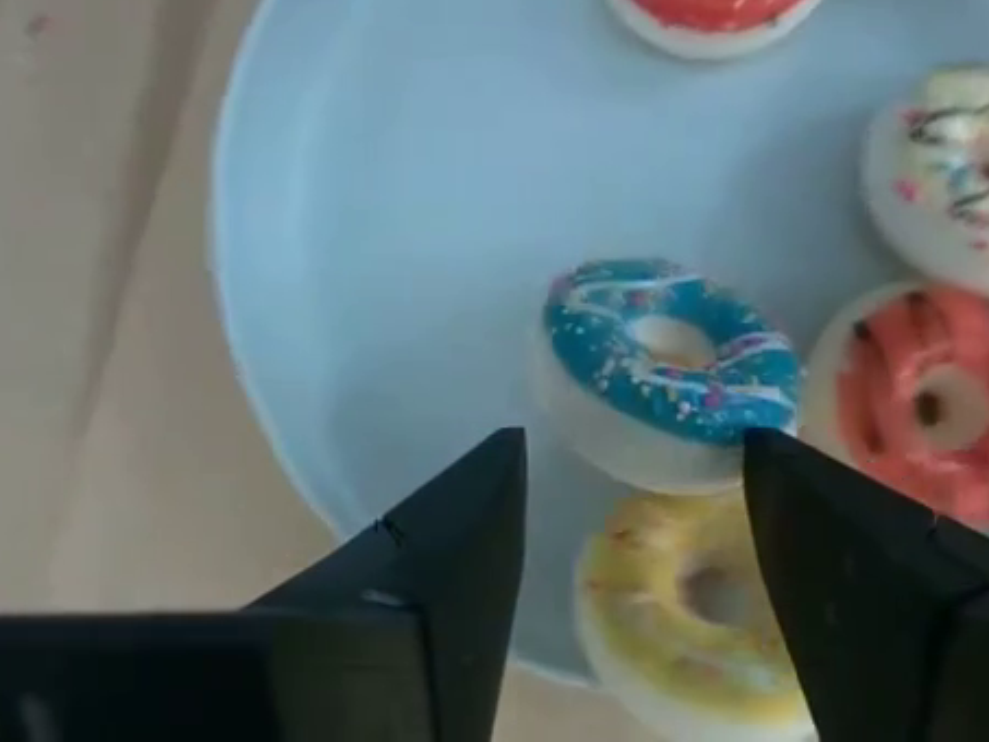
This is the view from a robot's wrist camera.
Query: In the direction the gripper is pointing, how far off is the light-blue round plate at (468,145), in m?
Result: 0.066
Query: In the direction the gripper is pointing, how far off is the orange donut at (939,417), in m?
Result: 0.023
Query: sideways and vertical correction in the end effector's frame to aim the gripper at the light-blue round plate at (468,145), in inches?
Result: left by 1.4, up by 1.7
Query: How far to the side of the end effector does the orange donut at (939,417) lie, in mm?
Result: right by 55
